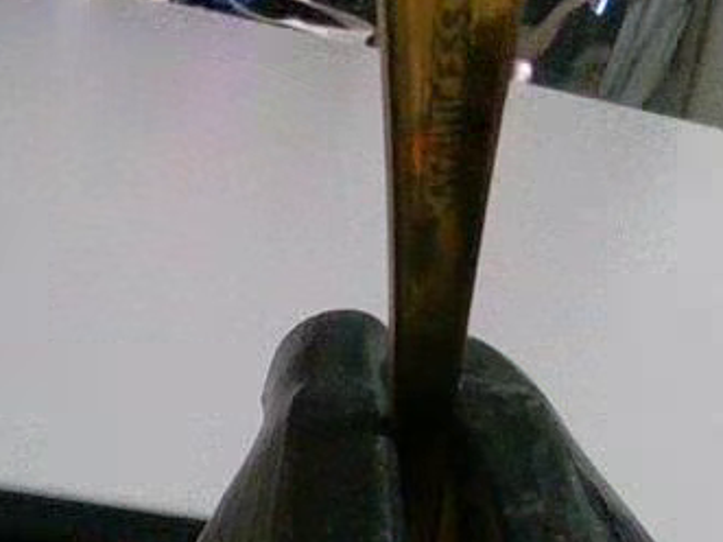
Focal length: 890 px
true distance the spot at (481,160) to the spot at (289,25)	93 cm
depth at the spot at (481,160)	6 cm
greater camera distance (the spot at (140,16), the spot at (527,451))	the spot at (140,16)
